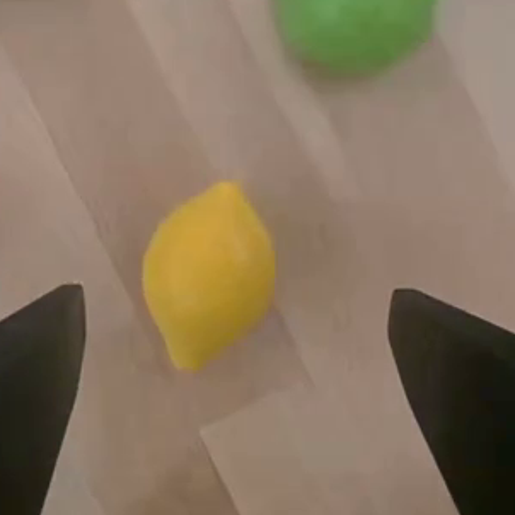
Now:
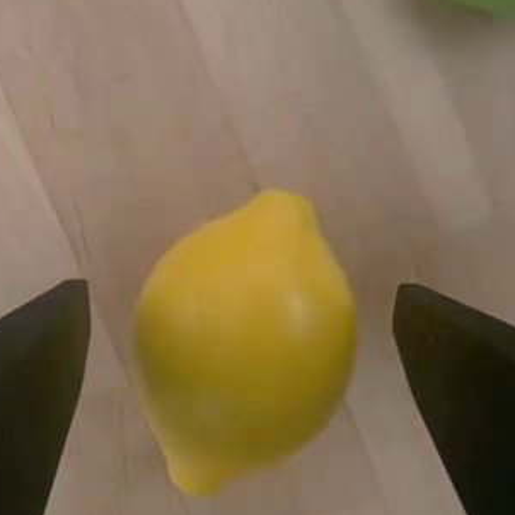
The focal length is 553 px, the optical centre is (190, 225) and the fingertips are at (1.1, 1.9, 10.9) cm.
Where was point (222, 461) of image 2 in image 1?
[202, 344]
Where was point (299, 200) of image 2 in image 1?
[236, 186]
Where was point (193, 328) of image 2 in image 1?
[179, 270]
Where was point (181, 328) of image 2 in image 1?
[172, 271]
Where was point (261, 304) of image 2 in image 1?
[218, 250]
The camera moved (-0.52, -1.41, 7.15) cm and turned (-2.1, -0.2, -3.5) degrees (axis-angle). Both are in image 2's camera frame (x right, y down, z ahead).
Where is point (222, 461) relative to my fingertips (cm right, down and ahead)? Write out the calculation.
In image 1: (202, 344)
Lens distortion: small
Without the rotation = (202, 344) rotated by (2.1, 0.2, 3.5) degrees = (197, 324)
Disparity in y = 324 - 461 = -137 px
Pixels from centre = 324 - 225 = 99 px
Depth = (focal length * move down - pixels from centre * move ahead) / disparity = (553 * (-1.41) - 99 * 7.15) / (-137) = (-779.73 - 707.85) / (-137) = -1487.58 / (-137) = 10.9 cm
Right of the camera = (x - centre x) * depth / focal length = (222 - 190) * 10.9 / 553 = 0.6 cm
Down from the camera = (y - centre y) * depth / focal length = (461 - 225) * 10.9 / 553 = 4.7 cm
Offset = (right, down, depth) - fingertips = (0.6, 4.7, 10.9) - (1.1, 1.9, 10.9) = (-0.5, 2.8, 0.0) cm
Between the fingers? no
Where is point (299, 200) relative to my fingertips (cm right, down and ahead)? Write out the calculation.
In image 1: (236, 186)
Lens distortion: small
Without the rotation = (236, 186) rotated by (2.1, 0.2, 3.5) degrees = (241, 169)
Disparity in x = 241 - 299 = -58 px
Pixels from centre = 241 - 190 = 51 px
Depth = (focal length * move right - pixels from centre * move ahead) / disparity = (553 * (-0.52) - 51 * 7.15) / (-58) = (-287.56 - 364.65) / (-58) = -652.21 / (-58) = 11.2 cm
Right of the camera = (x - centre x) * depth / focal length = (299 - 190) * 11.2 / 553 = 2.2 cm
Down from the camera = (y - centre y) * depth / focal length = (200 - 225) * 11.2 / 553 = -0.5 cm
Offset = (right, down, depth) - fingertips = (2.2, -0.5, 11.2) - (1.1, 1.9, 10.9) = (1.1, -2.4, 0.3) cm
Between the fingers? no
